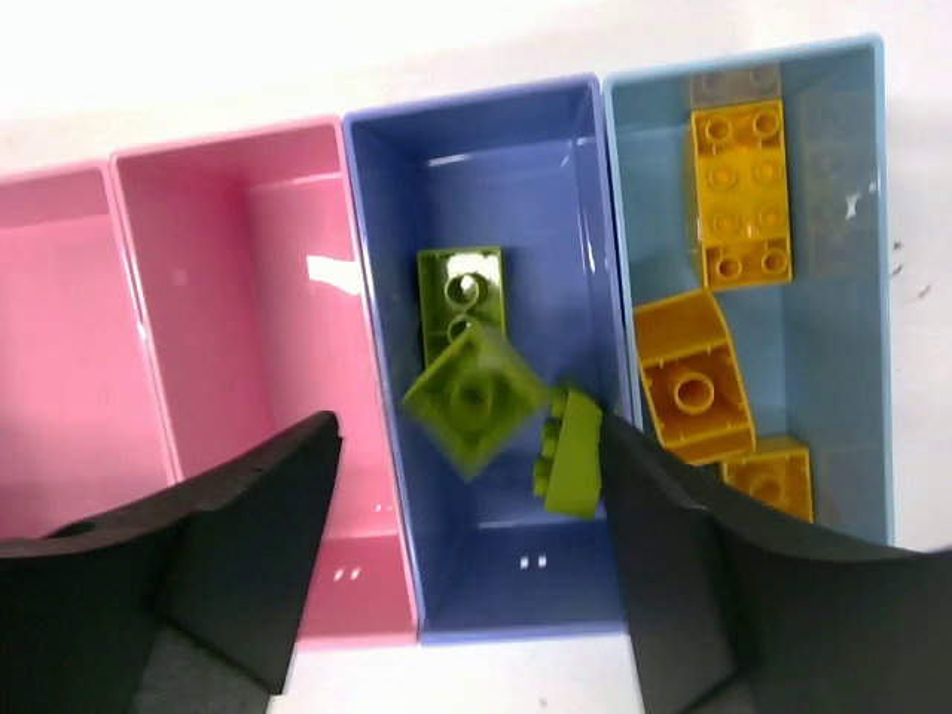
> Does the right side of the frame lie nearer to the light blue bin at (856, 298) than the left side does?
yes
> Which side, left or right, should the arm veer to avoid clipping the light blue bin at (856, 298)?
left
